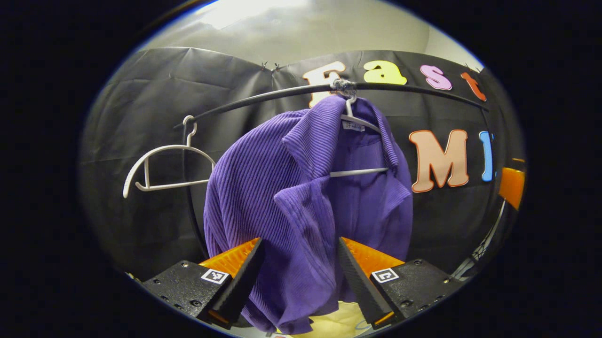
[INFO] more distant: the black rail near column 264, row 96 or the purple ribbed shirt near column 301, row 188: The black rail.
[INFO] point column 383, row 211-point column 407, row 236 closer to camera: Point column 383, row 211.
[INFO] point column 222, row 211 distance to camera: 0.114 m.
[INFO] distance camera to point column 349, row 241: 0.126 m.
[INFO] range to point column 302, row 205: 0.096 m.
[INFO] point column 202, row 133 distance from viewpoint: 0.496 m.
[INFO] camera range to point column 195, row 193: 0.461 m.
